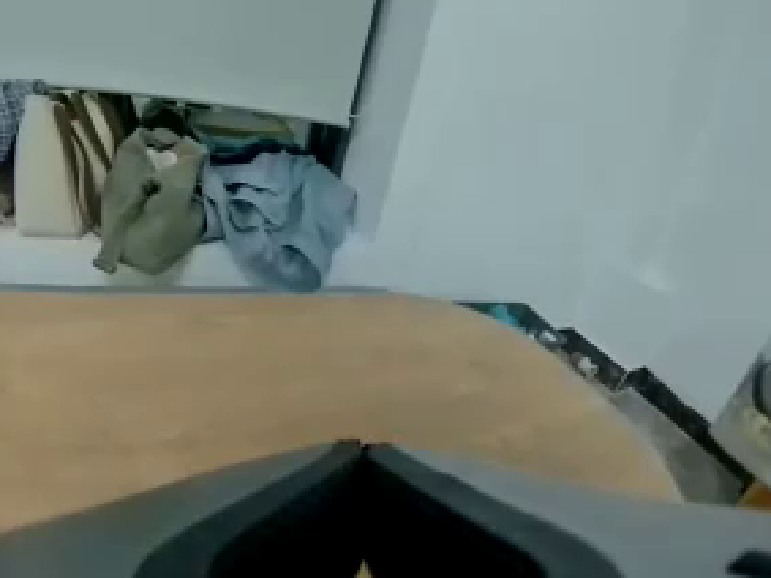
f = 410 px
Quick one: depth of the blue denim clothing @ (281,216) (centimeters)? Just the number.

83.0

